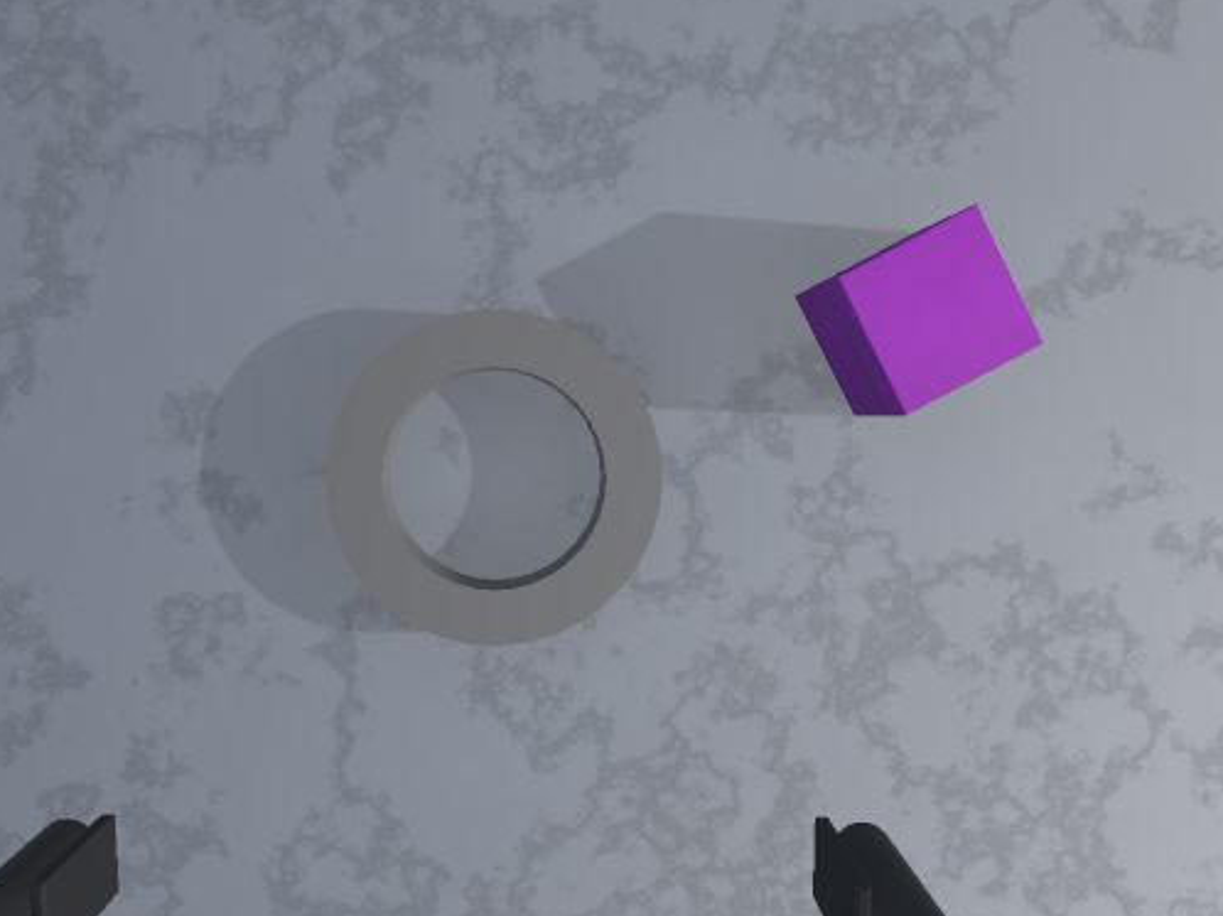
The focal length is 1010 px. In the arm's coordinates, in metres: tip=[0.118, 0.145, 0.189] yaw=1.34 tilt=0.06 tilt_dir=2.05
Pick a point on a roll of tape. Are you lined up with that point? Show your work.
Roll of tape: pixel (440, 585)
Where the gripper would land: (493, 596)
Gap right in the picture ≈ -0.017 m
Gap up in the picture ≈ 0.004 m
Picture right, in the arm's axes = (cos(yaw), sin(yaw)) = (cos(1.34), sin(1.34)) = (0.229, 0.973)
Picture up, in the arm's axes = (-sin(yaw), cos(yaw)) = (-0.973, 0.229)
Move = gap right · picture right + gap up · picture up = -0.017 · (0.229, 0.973) + 0.004 · (-0.973, 0.229) = (-0.008, -0.016) m
Goal = tip + move = (0.118, 0.145) + (-0.008, -0.016) = (0.110, 0.129) m
Length of the move = √((-0.008)² + (-0.016)²) = 0.018 m
Lined up (within 0.02 m)? 0.018 < 0.02, so yes
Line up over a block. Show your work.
Block: pixel (919, 318)
Where the gripper would land: (493, 596)
Gap right in the picture ≈ 0.134 m
Gap up in the picture ≈ 0.092 m
Picture right, in the arm's axes = (cos(yaw), sin(yaw)) = (cos(1.34), sin(1.34)) = (0.229, 0.973)
Picture up, in the arm's axes = (-sin(yaw), cos(yaw)) = (-0.973, 0.229)
Move = gap right · picture right + gap up · picture up = 0.134 · (0.229, 0.973) + 0.092 · (-0.973, 0.229) = (-0.059, 0.151) m
Goal = tip + move = (0.118, 0.145) + (-0.059, 0.151) = (0.059, 0.296) m
Length of the move = √((-0.059)² + 0.151²) = 0.162 m
Lined up before moving (within 0.02 m)? 0.162 ≥ 0.02, so no
